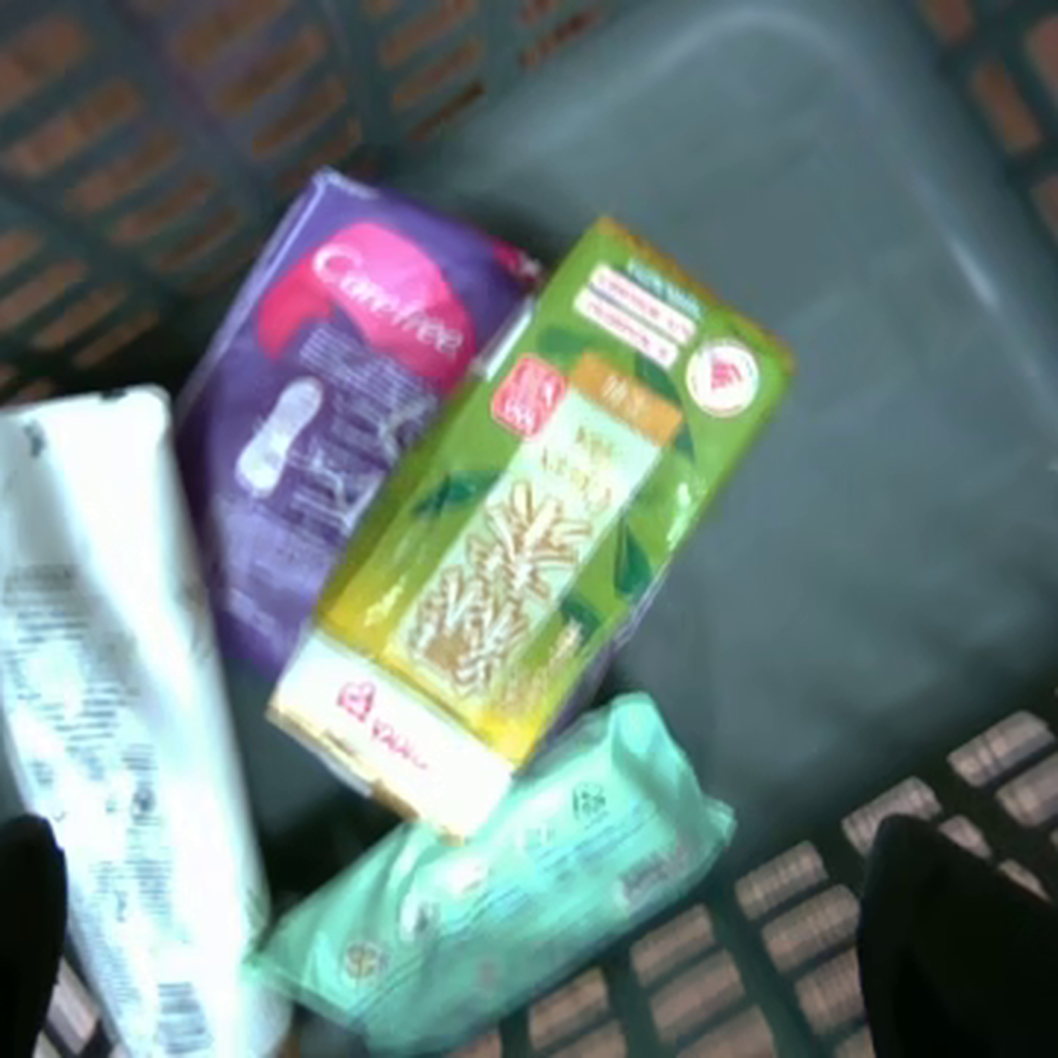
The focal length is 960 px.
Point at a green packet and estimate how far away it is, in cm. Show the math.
Location: (536, 512)
Edges: (348, 772), (703, 293)
Size in the image = √((703 − 348)² + (772 − 293)²) = 596 px
Physical size ≈ 13.0 cm
Distance = focal length × physical size ÷ size in the image = 960 × 13.0 ÷ 596 = 20.9 cm
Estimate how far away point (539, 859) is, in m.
0.257
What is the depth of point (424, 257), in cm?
23.6
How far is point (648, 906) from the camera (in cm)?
28.5
